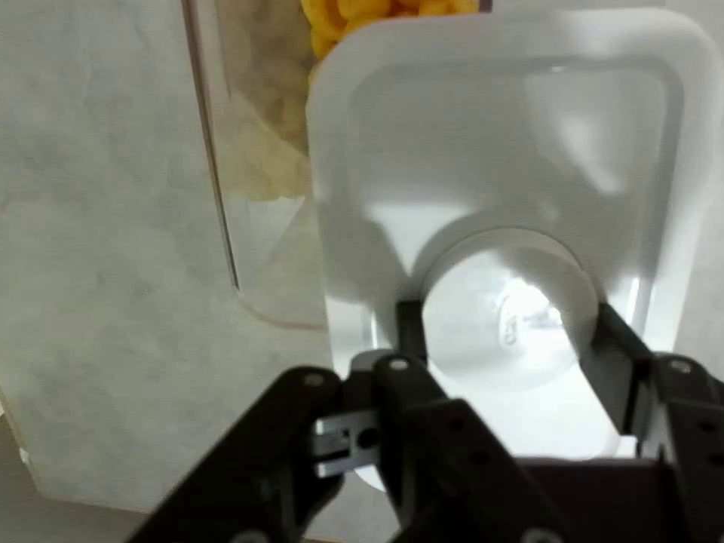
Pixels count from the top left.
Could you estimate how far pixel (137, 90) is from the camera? Around 375 mm
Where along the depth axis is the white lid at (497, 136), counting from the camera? Around 138 mm
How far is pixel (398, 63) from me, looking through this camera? Around 130 mm
